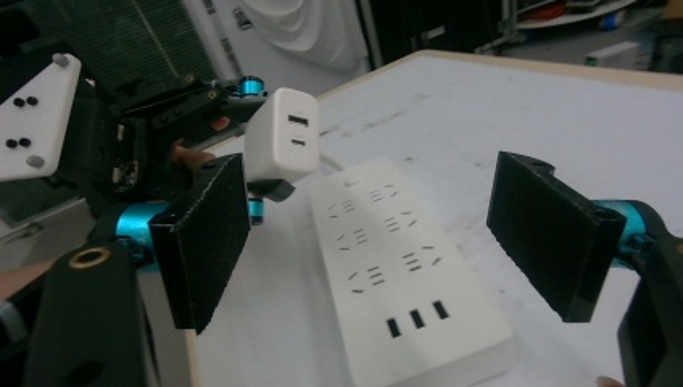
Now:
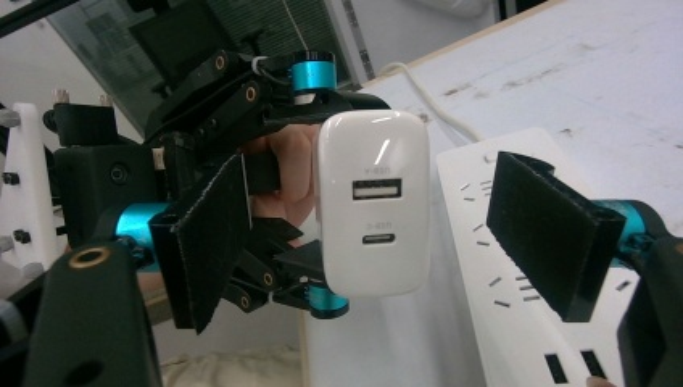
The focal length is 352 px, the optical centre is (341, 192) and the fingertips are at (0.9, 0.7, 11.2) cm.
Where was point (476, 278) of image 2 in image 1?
[338, 275]
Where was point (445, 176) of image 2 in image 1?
[315, 201]
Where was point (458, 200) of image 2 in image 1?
[325, 219]
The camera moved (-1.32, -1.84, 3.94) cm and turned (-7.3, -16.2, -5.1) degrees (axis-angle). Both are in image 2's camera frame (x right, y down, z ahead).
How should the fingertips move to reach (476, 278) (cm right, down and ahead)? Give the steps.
Match in image 1: (338, 275)
Lens distortion: small
With the camera's turn undone = (338, 275) rotated by (7.3, 16.2, 5.1) degrees = (433, 235)
Shift in x = 433 - 476 = -43 px
Pixels from centre = 433 - 341 = 92 px
Depth = (focal length * move right - pixels from centre * move ahead) / shift = (352 * (-1.32) - 92 * 3.94) / (-43) = (-464.64 - 362.48) / (-43) = -827.12 / (-43) = 19.2 cm
Right of the camera = (x - centre x) * depth / focal length = (476 - 341) * 19.2 / 352 = 7.4 cm
Down from the camera = (y - centre y) * depth / focal length = (278 - 192) * 19.2 / 352 = 4.7 cm
From the fingertips = (right, down, depth) - fingertips = (7.4, 4.7, 19.2) - (0.9, 0.7, 11.2) = (6.5, 4.0, 8.0) cm
Between the fingers? no
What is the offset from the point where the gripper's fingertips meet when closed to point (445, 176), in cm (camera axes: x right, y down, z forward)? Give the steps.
Match in image 1: (315, 201)
Lens distortion: small
With the camera's turn undone = (315, 201) rotated by (7.3, 16.2, 5.1) degrees = (417, 158)
Shift in x = 417 - 445 = -28 px
Pixels from centre = 417 - 341 = 76 px
Depth = (focal length * move right - pixels from centre * move ahead) / shift = (352 * (-1.32) - 76 * 3.94) / (-28) = (-464.64 - 299.44) / (-28) = -764.08 / (-28) = 27.3 cm
Right of the camera = (x - centre x) * depth / focal length = (445 - 341) * 27.3 / 352 = 8.1 cm
Down from the camera = (y - centre y) * depth / focal length = (176 - 192) * 27.3 / 352 = -1.2 cm
From the fingertips = (right, down, depth) - fingertips = (8.1, -1.2, 27.3) - (0.9, 0.7, 11.2) = (7.2, -1.9, 16.1) cm
Between the fingers? no
